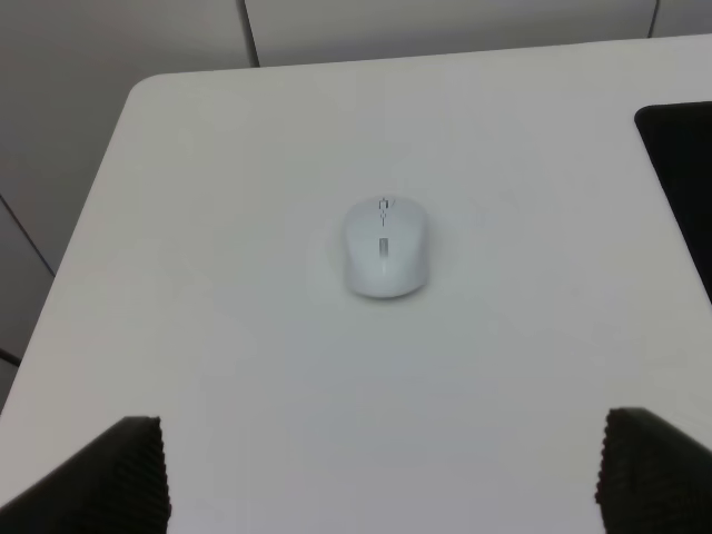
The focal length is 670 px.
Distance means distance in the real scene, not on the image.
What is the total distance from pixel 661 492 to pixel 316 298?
1.157ft

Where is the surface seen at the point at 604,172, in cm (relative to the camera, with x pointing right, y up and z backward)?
(18.1, 7.3, -50.8)

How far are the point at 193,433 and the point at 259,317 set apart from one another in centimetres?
8.5

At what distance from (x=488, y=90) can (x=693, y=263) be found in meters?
0.22

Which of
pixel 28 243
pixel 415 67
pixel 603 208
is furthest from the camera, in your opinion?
pixel 28 243

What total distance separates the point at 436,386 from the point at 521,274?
104 mm

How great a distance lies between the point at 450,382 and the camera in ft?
1.31

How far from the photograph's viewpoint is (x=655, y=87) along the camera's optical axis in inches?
22.51

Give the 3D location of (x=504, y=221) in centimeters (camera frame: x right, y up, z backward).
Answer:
(10.1, 3.5, -47.9)

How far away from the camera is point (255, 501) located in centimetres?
35.8

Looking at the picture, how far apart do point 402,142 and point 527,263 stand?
0.15 metres

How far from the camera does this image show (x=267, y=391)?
1.311ft

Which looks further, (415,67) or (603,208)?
(415,67)

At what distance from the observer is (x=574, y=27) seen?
64.5 cm

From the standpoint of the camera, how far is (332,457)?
0.37 metres

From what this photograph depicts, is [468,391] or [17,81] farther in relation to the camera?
[17,81]

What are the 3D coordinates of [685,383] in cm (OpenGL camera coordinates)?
(18.6, -6.4, -39.2)

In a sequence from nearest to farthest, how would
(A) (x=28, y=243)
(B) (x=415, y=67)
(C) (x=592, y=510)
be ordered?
(C) (x=592, y=510)
(B) (x=415, y=67)
(A) (x=28, y=243)

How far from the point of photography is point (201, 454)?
1.234 feet

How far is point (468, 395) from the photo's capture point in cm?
39.3

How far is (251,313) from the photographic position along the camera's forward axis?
43.7cm

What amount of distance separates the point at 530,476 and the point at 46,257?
0.69 meters

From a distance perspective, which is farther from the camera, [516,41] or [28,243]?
[28,243]
